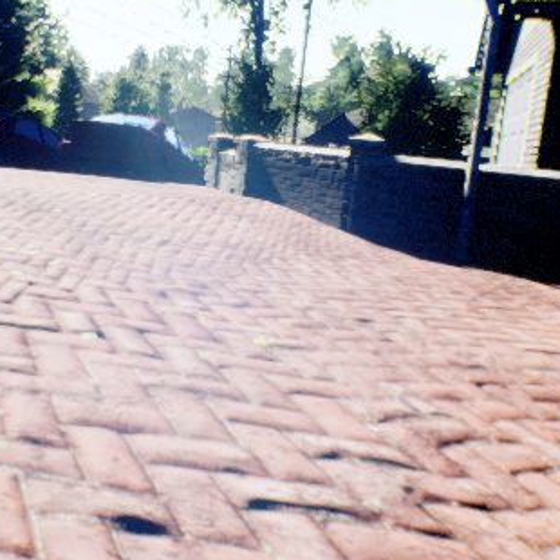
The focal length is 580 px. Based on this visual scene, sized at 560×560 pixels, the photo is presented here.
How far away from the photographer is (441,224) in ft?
22.9

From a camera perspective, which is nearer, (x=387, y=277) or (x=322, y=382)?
(x=322, y=382)

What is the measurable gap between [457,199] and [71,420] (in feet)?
18.7

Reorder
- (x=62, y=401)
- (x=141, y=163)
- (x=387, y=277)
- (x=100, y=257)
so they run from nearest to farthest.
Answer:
(x=62, y=401), (x=100, y=257), (x=387, y=277), (x=141, y=163)

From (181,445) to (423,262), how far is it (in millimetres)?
4507

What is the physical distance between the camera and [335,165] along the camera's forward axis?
285 inches

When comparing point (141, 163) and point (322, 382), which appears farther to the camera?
point (141, 163)

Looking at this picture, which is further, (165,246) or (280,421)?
(165,246)

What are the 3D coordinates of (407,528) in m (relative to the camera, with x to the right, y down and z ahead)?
(0.34, 0.70, 1.90)

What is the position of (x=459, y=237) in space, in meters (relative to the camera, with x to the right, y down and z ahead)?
(1.90, -0.52, 6.74)

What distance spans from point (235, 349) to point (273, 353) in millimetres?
193

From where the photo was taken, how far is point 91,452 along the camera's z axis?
1.90m

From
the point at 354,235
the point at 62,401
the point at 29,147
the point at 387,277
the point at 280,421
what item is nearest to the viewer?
the point at 62,401

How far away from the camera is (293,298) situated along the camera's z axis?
13.4 feet

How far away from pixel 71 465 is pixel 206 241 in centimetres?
362

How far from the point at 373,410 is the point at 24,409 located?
140cm

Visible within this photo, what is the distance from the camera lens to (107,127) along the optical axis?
10146 millimetres

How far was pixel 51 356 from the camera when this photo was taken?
250 cm

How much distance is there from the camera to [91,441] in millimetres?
1961

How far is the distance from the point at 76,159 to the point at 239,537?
9721 millimetres

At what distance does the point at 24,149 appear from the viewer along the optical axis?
1261 cm

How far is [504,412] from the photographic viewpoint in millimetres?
2883

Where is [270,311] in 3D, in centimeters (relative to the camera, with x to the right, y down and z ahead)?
(-8, 18, 371)
